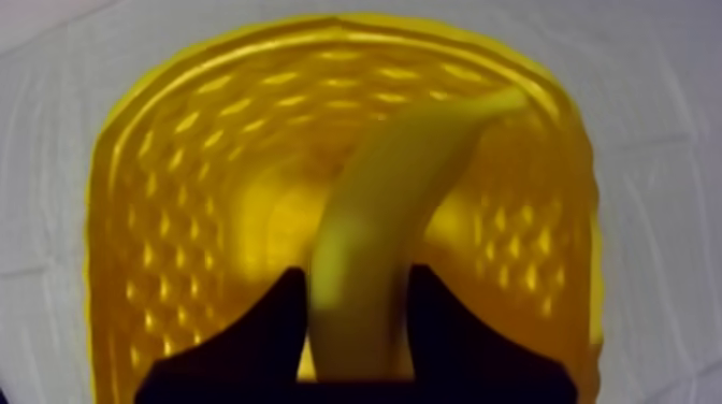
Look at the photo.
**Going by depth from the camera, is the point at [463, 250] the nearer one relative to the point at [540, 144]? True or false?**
false

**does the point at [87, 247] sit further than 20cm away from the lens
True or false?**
false

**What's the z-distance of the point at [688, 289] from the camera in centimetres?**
Maybe 22.5cm.

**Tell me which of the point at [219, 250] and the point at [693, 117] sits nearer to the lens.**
The point at [219, 250] is in front.

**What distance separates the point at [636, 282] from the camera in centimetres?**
Its depth is about 22.7cm.

